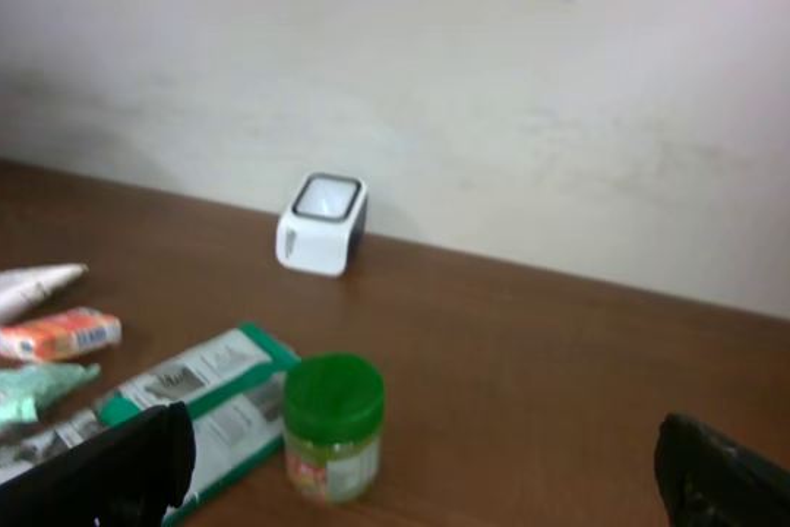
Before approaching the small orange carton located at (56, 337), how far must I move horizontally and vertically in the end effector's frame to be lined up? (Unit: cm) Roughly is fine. left 30 cm, then down 15 cm
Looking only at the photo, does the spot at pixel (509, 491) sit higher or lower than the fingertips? lower
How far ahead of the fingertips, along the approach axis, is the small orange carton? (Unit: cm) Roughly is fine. roughly 25 cm
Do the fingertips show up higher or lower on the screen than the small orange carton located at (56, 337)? lower
